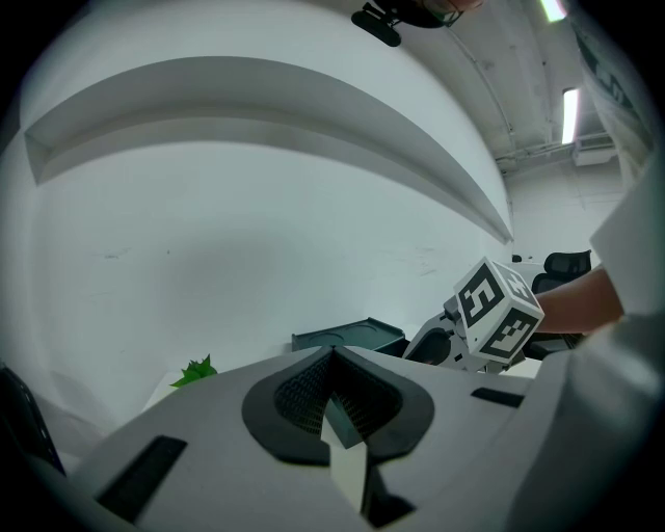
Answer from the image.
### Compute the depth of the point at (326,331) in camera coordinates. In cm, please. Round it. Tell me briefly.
Relative to the camera, the point at (326,331) sits at a depth of 40 cm.

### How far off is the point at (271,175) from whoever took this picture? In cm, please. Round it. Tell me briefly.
The estimated depth of the point at (271,175) from the camera is 36 cm.

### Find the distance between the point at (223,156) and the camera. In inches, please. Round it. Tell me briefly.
From the viewpoint of this photo, the point at (223,156) is 12 in away.

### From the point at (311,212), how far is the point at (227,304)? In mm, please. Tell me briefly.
The point at (311,212) and the point at (227,304) are 315 mm apart.

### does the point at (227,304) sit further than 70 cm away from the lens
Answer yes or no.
No.

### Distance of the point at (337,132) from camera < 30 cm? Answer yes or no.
No.

